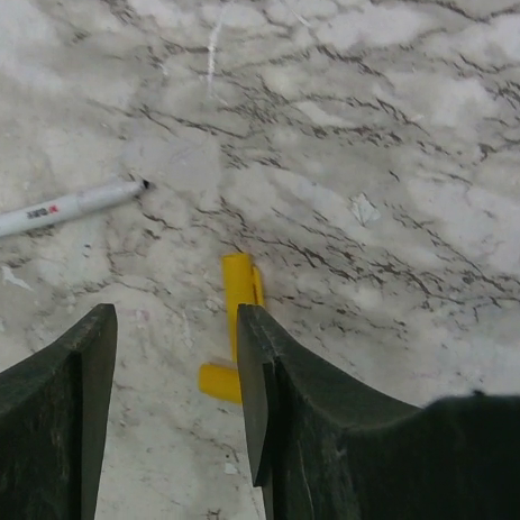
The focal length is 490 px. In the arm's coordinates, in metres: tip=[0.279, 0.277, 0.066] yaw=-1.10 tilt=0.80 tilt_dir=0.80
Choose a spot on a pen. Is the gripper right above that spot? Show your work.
Pen: at (72, 206)
Going straight down, the gripper lands at: (221, 283)
Offset right in the image: about -0.061 m
Offset up in the image: about 0.031 m
Image right, in the arm's axes = (cos(yaw), sin(yaw)) = (cos(-1.10), sin(-1.10)) = (0.454, -0.891)
Image up, in the arm's axes = (-sin(yaw), cos(yaw)) = (0.891, 0.454)
Move = offset right * image right + offset up * image up = -0.061 * (0.454, -0.891) + 0.031 * (0.891, 0.454) = (0.000, 0.068) m
Target = tip + move = (0.279, 0.277) + (0.000, 0.068) = (0.279, 0.345) m
Distance to move = sqrt(0.000^2 + 0.068^2) = 0.068 m
Lined up (within 0.02 m)? 0.068 >= 0.02, so no
